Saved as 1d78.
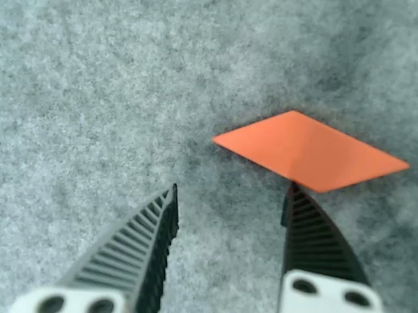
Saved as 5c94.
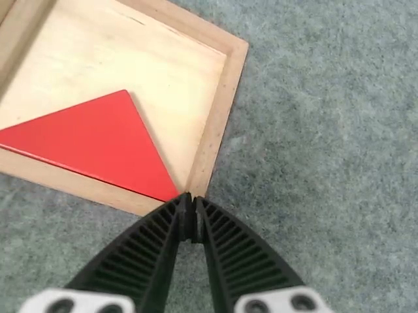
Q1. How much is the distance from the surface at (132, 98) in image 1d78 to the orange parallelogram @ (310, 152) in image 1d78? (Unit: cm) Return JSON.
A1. {"estimate_cm": 7.9}

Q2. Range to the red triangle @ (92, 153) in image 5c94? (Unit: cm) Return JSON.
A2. {"estimate_cm": 14.0}

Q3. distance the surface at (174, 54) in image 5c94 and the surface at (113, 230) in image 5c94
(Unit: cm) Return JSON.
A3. {"estimate_cm": 10.7}

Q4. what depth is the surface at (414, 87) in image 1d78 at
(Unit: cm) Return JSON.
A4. {"estimate_cm": 11.6}

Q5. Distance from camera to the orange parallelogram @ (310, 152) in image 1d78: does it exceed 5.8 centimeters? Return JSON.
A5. {"estimate": true}

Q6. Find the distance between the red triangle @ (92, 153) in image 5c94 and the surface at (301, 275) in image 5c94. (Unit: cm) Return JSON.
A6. {"estimate_cm": 13.7}

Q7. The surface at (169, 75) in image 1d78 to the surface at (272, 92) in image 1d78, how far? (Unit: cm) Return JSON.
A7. {"estimate_cm": 4.5}

